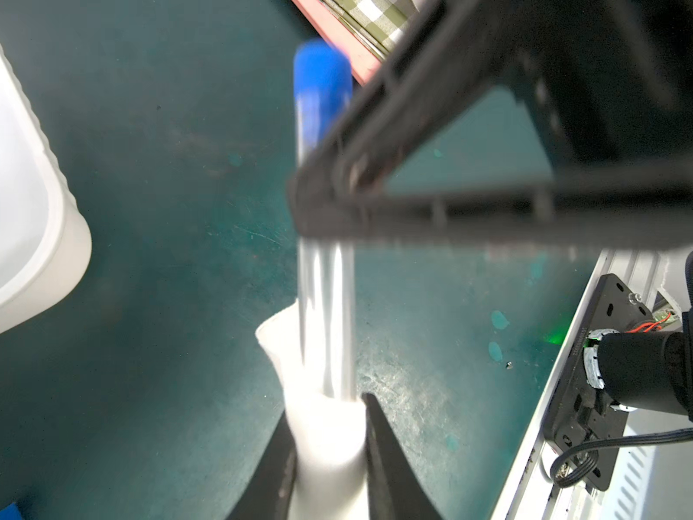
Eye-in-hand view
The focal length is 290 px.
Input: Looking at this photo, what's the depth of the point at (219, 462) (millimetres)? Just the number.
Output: 189
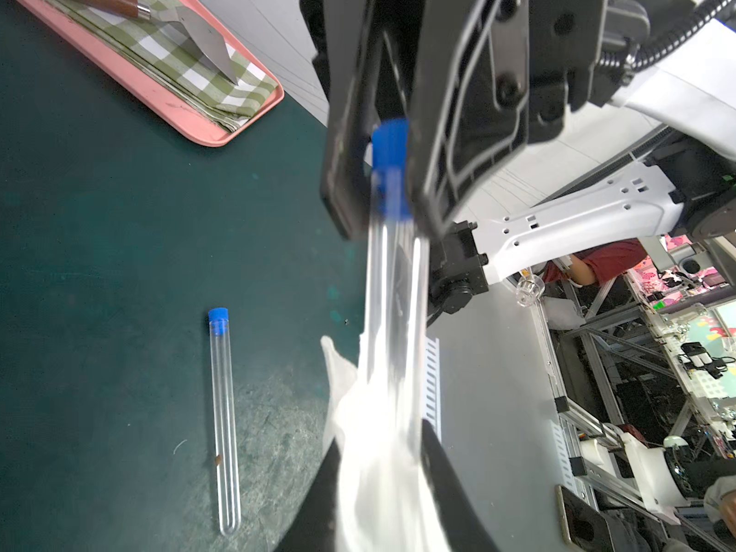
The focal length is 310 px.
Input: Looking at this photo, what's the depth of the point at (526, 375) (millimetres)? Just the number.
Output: 642
